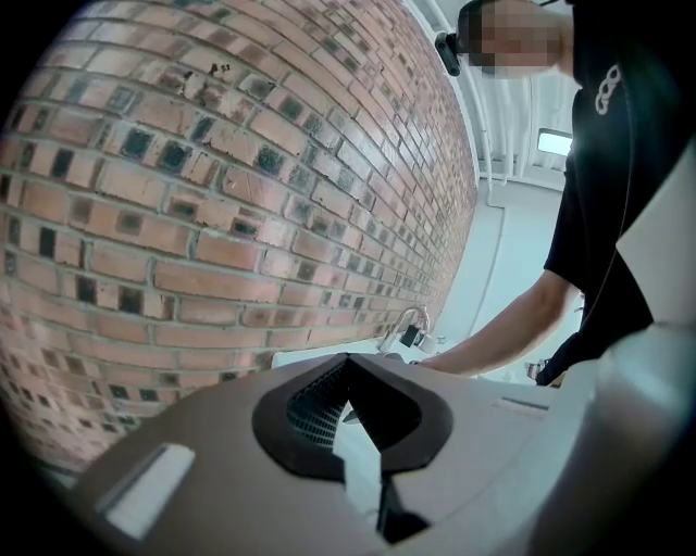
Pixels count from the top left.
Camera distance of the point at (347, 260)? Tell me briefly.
Maybe 46.0 cm.
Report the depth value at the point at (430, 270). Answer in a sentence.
The depth is 98.8 cm.
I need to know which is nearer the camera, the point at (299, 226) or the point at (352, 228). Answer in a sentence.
It's the point at (299, 226).
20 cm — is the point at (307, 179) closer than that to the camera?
no
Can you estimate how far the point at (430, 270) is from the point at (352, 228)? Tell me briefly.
Somewhere around 76.1 cm.
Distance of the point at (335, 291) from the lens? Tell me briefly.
Close to 46.8 cm.
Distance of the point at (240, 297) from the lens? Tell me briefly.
About 29.3 cm.
